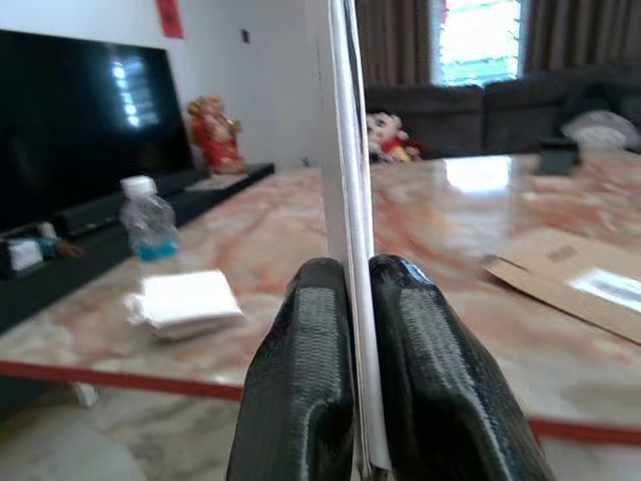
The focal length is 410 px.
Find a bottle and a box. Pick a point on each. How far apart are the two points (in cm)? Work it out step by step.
Bottle: at (147, 217), depth ≈ 45.1 cm
Box: at (588, 278), depth ≈ 36.3 cm
Gap across the image ≈ 43.7 cm
Depth gap = 45.1 - 36.3 = 8.8 cm
Distance = √(gap across the image² + depth gap²) = √(43.7² + 8.8²) = 44.6 cm
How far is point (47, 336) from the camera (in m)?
0.411
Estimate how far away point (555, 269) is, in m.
0.380
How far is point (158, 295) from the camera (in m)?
0.409
